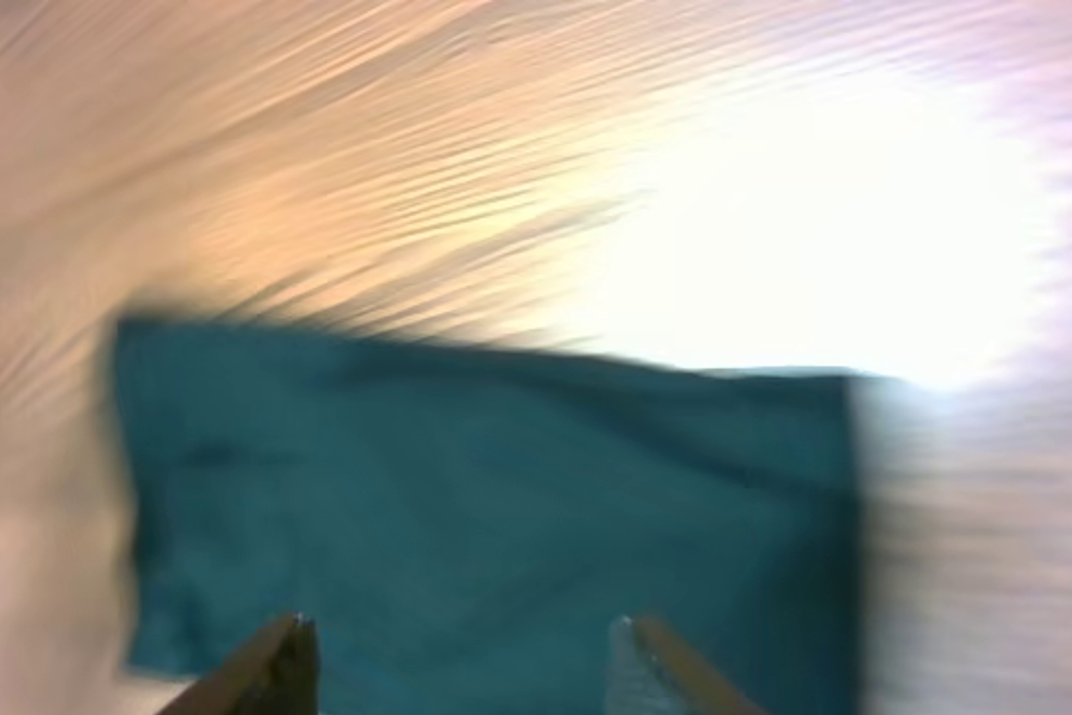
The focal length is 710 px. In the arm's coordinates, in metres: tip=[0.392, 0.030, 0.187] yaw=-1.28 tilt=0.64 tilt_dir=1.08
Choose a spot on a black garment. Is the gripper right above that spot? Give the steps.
Black garment: pixel (463, 500)
Spot straight below the gripper: (703, 487)
Gap right in the picture ≈ -0.102 m
Gap up in the picture ≈ -0.012 m
Picture right, in the arm's axes = (cos(yaw), sin(yaw)) = (cos(-1.28), sin(-1.28)) = (0.287, -0.958)
Picture up, in the arm's axes = (-sin(yaw), cos(yaw)) = (0.958, 0.287)
Move = gap right × picture right + gap up × picture up = -0.102 × (0.287, -0.958) + (-0.012) × (0.958, 0.287) = (-0.041, 0.094) m
Target = tip + move = (0.392, 0.030) + (-0.041, 0.094) = (0.351, 0.124) m
Distance to move = √((-0.041)² + 0.094²) = 0.103 m
Lined up (within 0.02 m)? 0.103 ≥ 0.02, so no
